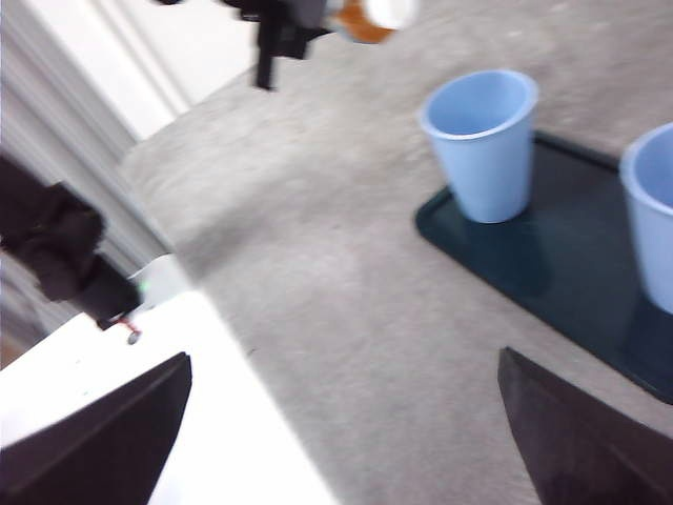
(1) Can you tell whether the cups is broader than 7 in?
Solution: No.
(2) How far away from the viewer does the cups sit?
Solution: 13.5 in.
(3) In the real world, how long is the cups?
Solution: 4.9 in.
